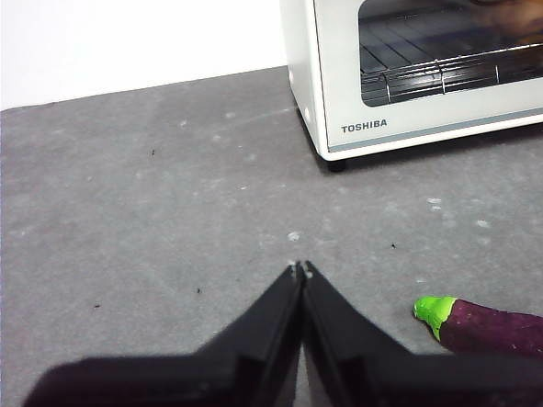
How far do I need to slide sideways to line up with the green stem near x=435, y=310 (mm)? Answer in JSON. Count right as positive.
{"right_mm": 76}
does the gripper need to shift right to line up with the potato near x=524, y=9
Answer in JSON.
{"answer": true}
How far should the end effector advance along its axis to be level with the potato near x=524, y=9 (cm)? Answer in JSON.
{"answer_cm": 26.2}
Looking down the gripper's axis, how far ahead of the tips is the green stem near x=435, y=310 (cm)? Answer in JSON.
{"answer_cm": 9.5}
